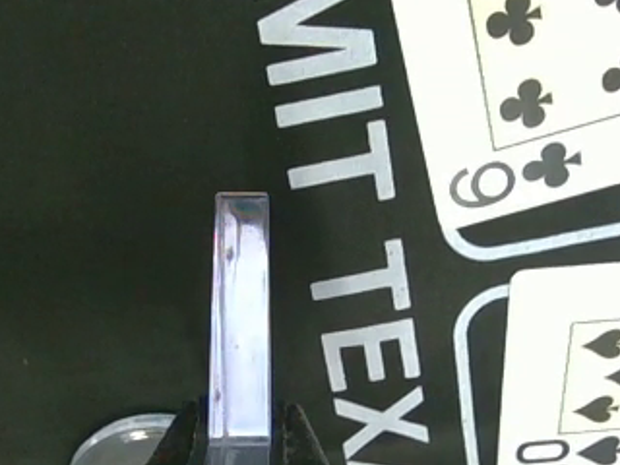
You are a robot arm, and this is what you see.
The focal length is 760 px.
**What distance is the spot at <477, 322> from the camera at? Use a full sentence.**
From where the picture was taken, the spot at <477, 322> is about 17.9 cm away.

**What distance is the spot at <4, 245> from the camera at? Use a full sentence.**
From where the picture was taken, the spot at <4, 245> is about 16.5 cm away.

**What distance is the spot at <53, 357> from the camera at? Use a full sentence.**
From where the picture was taken, the spot at <53, 357> is about 17.6 cm away.

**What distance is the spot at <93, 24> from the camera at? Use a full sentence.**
From where the picture was taken, the spot at <93, 24> is about 15.0 cm away.

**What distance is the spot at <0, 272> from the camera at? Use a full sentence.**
From where the picture was taken, the spot at <0, 272> is about 16.7 cm away.

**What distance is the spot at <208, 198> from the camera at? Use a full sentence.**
From where the picture was taken, the spot at <208, 198> is about 16.4 cm away.

